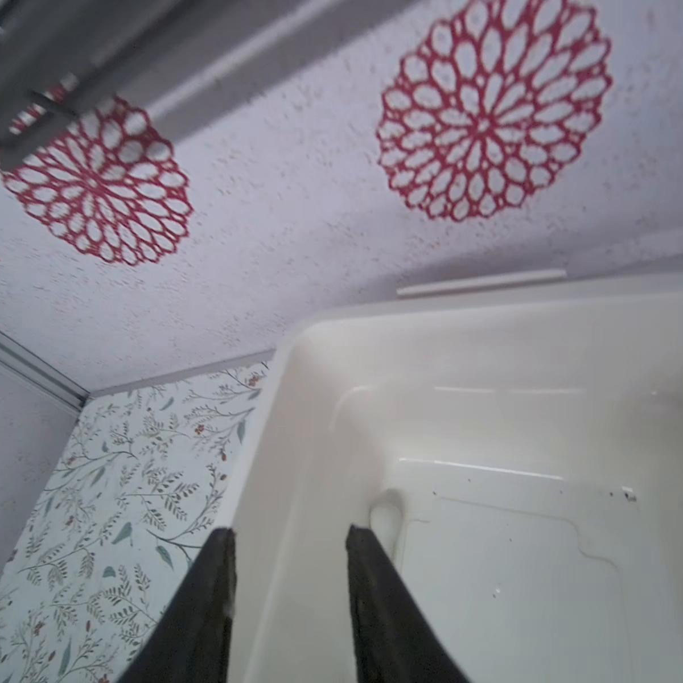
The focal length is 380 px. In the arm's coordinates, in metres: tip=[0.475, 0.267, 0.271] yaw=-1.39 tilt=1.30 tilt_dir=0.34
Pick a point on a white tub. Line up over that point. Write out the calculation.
White tub: pixel (518, 330)
Where the gripper would land: (482, 666)
Error right in the picture ≈ 0.086 m
Error up in the picture ≈ 0.111 m
Picture right, in the arm's axes = (cos(yaw), sin(yaw)) = (cos(-1.39), sin(-1.39)) = (0.180, -0.984)
Picture up, in the arm's axes = (-sin(yaw), cos(yaw)) = (0.984, 0.180)
Move = error right * picture right + error up * picture up = 0.086 * (0.180, -0.984) + 0.111 * (0.984, 0.180) = (0.125, -0.065) m
Target = tip + move = (0.475, 0.267) + (0.125, -0.065) = (0.600, 0.202) m
Length of the move = sqrt(0.125^2 + (-0.065)^2) = 0.141 m
Already lined up (within 0.02 m)? 0.141 >= 0.02, so no
